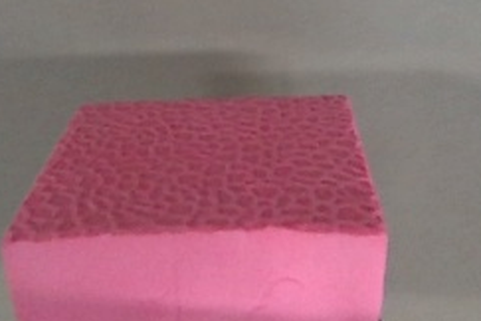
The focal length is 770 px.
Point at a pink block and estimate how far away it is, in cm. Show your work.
Pixel: (192, 246)
Edges: (16, 310), (379, 310)
Span in pixels = 379 - 16 = 363 px
Physical span ~ 5.8 cm
Distance from the camera = focal length * physical span / span in pixels = 770 * 5.8 / 363 = 12.3 cm
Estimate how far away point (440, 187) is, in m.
0.23
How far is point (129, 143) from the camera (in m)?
0.15
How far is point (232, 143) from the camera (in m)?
0.15
